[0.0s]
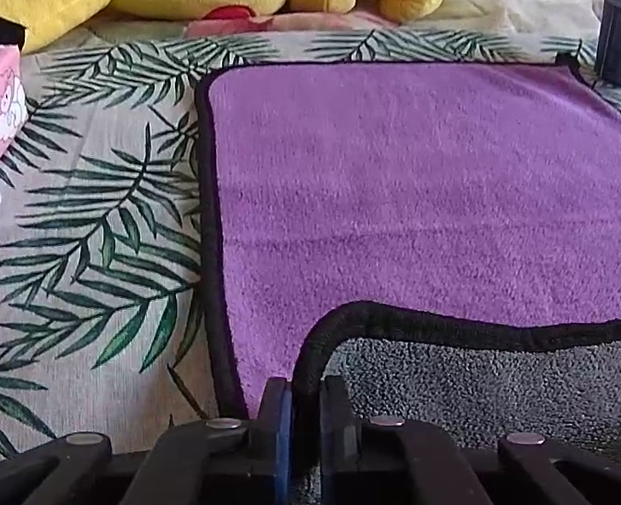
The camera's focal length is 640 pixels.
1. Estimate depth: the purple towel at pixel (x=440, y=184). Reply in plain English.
Looking through the camera, the purple towel at pixel (x=440, y=184) is about 12.3 inches away.
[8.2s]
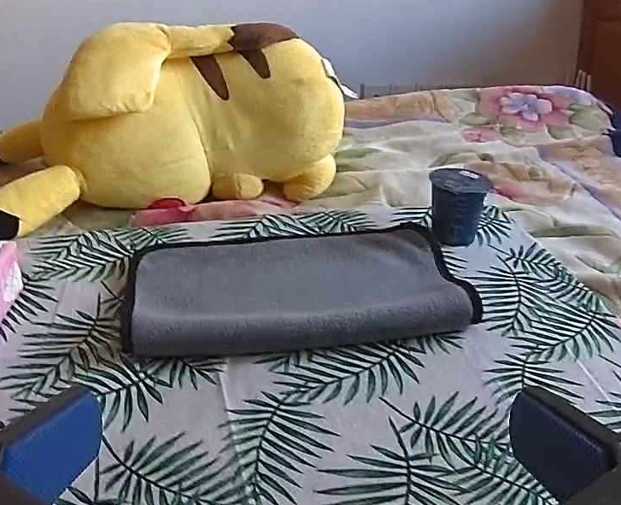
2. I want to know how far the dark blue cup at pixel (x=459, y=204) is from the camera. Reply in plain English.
The dark blue cup at pixel (x=459, y=204) sits 25.0 inches from the camera.
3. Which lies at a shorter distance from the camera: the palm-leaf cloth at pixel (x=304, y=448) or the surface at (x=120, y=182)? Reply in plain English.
Comparing the palm-leaf cloth at pixel (x=304, y=448) and the surface at (x=120, y=182), the smaller distance from the camera belongs to the palm-leaf cloth at pixel (x=304, y=448).
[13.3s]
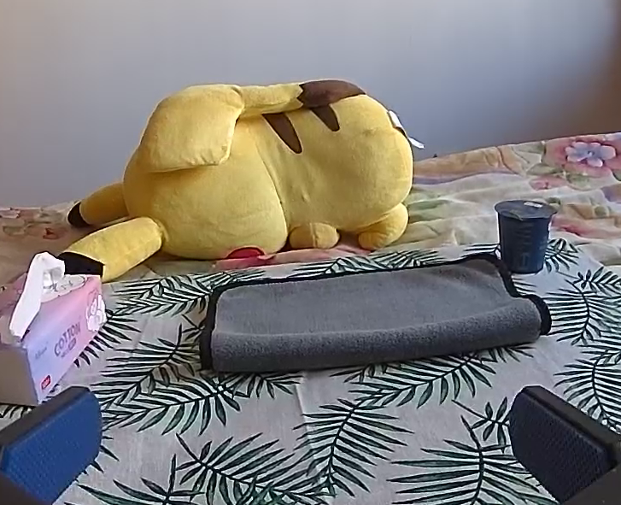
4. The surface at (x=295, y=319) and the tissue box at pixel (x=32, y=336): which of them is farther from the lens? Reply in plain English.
Between the surface at (x=295, y=319) and the tissue box at pixel (x=32, y=336), the object deeper in the scene is the surface at (x=295, y=319).
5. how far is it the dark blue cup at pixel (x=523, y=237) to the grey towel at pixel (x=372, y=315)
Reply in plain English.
The real-world distance between the dark blue cup at pixel (x=523, y=237) and the grey towel at pixel (x=372, y=315) is approximately 8.0 inches.
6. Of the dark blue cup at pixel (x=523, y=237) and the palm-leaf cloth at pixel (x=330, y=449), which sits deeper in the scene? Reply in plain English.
Comparing the palm-leaf cloth at pixel (x=330, y=449) and the dark blue cup at pixel (x=523, y=237), the more distant object is the dark blue cup.
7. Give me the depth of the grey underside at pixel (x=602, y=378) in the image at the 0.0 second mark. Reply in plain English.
The scene depth at the grey underside at pixel (x=602, y=378) in the image at the 0.0 second mark is 7.2 inches.
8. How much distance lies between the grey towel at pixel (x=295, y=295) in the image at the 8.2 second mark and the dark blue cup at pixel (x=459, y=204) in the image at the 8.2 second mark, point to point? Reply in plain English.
The straight-line distance between the grey towel at pixel (x=295, y=295) in the image at the 8.2 second mark and the dark blue cup at pixel (x=459, y=204) in the image at the 8.2 second mark is 8.2 inches.
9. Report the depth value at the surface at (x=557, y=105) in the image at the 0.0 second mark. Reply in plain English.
The surface at (x=557, y=105) in the image at the 0.0 second mark is at a depth of 15.7 inches.
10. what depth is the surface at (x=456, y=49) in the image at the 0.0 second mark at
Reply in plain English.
The scene depth at the surface at (x=456, y=49) in the image at the 0.0 second mark is 18.3 inches.
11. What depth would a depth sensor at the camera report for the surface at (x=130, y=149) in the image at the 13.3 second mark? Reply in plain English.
The surface at (x=130, y=149) in the image at the 13.3 second mark sits 69.8 inches from the camera.
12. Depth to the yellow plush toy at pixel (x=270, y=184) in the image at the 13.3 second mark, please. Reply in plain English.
Judging by eye, the yellow plush toy at pixel (x=270, y=184) in the image at the 13.3 second mark is 31.5 inches from the camera.
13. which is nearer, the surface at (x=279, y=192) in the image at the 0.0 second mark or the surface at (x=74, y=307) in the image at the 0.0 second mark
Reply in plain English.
Looking at the surface at (x=279, y=192) in the image at the 0.0 second mark and the surface at (x=74, y=307) in the image at the 0.0 second mark, the camera sits closer to the surface at (x=74, y=307) in the image at the 0.0 second mark.
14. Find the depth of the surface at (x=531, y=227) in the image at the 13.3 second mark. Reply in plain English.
Measured from the camera, the surface at (x=531, y=227) in the image at the 13.3 second mark is 25.1 inches away.
